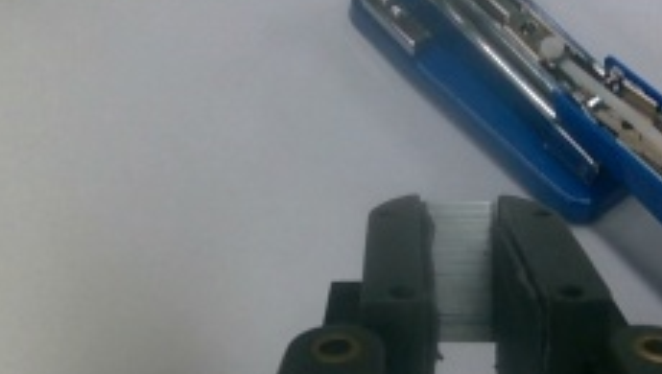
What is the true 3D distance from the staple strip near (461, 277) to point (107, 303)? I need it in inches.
I get 5.7 in.

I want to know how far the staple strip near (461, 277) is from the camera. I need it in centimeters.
Looks like 9.5 cm.

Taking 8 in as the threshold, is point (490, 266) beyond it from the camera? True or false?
False

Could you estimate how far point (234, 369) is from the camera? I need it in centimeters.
Around 18.8 cm.

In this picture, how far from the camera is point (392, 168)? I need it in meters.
0.216 m or so.

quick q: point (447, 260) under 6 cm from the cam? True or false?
False

